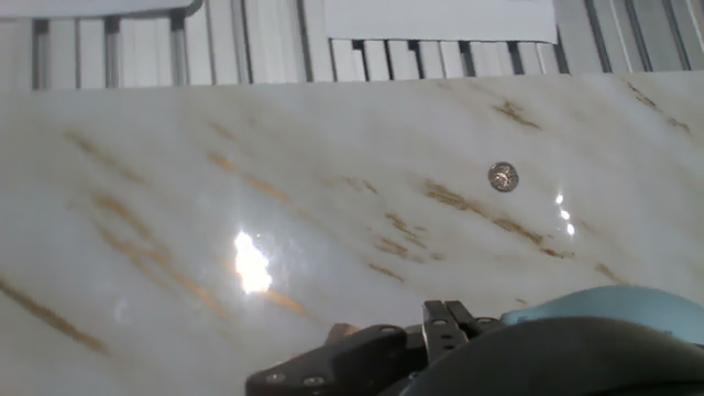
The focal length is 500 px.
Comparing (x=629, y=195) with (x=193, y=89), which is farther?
(x=629, y=195)

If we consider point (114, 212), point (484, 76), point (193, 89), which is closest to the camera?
point (114, 212)

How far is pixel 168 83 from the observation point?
0.355 meters

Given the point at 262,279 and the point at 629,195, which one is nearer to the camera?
the point at 262,279

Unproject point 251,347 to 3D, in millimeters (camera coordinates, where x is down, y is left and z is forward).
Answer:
(95, 70, 322)

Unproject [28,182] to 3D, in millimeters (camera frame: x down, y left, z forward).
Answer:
(-12, 211, 318)

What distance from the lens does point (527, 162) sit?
1.321ft

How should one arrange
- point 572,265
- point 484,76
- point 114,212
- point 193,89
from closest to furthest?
point 114,212 < point 193,89 < point 572,265 < point 484,76

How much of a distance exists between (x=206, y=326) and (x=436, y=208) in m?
0.182

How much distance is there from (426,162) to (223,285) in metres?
0.174

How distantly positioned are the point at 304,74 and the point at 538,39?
0.696 ft

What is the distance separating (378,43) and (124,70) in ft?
0.626

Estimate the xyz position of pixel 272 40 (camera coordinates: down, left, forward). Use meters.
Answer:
(-0.122, 0.066, 0.381)

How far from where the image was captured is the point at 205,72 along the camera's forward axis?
0.363 metres

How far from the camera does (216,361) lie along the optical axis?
315 mm

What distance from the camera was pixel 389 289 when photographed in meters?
0.352

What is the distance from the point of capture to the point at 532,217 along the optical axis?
39.1 cm

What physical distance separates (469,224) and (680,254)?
7.31 inches

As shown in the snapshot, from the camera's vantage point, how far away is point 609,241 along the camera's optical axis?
0.400 m

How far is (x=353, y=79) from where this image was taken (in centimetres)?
38.9

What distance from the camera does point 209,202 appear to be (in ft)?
1.114

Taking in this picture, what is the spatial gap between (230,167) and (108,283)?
10.6cm

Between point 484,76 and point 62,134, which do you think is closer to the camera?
point 62,134
